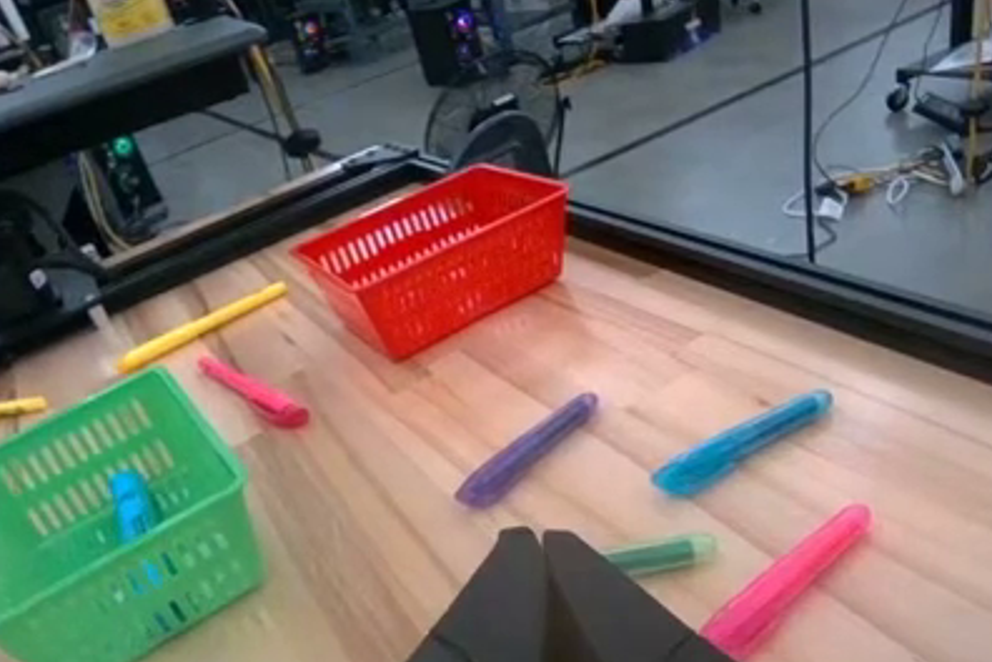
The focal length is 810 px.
### If a sheet were pulled sideways across the picture so it covered the pink marker at (750, 615) before the purple marker at (487, 485), which side would it come from, left or right?
right

### To nudge the pink marker at (750, 615) with the gripper, which way should the gripper head, left or right, from the camera's view?
right

### Looking from the bottom of the picture upward, is the purple marker at (487, 485) seen later than the pink marker at (750, 615)?
yes

